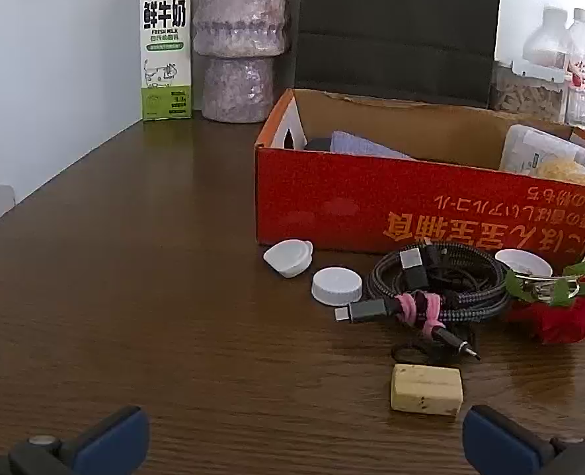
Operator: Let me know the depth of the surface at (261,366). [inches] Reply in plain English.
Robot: The camera sees the surface at (261,366) at a depth of 9.3 in.
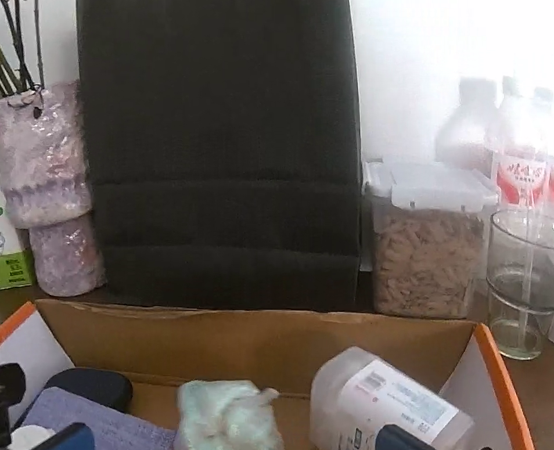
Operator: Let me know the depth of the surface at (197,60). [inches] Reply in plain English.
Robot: The camera sees the surface at (197,60) at a depth of 13.7 in.
